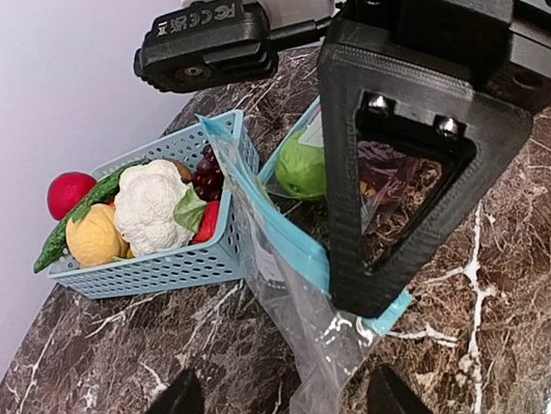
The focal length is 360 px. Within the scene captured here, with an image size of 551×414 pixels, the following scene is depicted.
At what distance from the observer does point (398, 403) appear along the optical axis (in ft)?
0.23

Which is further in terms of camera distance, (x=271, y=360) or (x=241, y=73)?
(x=271, y=360)

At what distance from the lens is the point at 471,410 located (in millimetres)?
211

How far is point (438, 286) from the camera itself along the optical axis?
0.940ft

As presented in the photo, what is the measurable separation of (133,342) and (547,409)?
0.43 metres

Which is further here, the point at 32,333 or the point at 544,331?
the point at 32,333

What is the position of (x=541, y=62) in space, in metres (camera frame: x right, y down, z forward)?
(0.062, -0.033, 0.062)

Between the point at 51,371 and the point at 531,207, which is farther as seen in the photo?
the point at 51,371

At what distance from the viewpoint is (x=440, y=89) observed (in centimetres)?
8.6

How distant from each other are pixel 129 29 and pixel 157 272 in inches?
20.76

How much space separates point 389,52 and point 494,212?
282mm

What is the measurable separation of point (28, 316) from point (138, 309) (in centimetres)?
30.8

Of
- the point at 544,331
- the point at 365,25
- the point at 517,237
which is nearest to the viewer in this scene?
the point at 365,25

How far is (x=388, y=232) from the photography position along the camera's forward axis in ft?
1.12

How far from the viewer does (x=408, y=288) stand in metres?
0.30

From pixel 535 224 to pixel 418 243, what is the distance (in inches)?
10.45

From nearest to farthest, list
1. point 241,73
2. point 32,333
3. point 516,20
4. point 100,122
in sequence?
point 516,20 < point 241,73 < point 32,333 < point 100,122

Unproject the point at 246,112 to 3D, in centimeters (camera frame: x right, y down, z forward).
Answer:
(-5.0, -16.2, 59.6)

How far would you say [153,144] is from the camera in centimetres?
49.0

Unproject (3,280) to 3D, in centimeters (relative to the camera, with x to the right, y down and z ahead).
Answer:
(-47.2, 13.2, 48.6)

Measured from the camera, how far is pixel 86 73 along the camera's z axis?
0.57 m

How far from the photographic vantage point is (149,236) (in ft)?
1.08

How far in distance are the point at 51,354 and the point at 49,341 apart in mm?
26
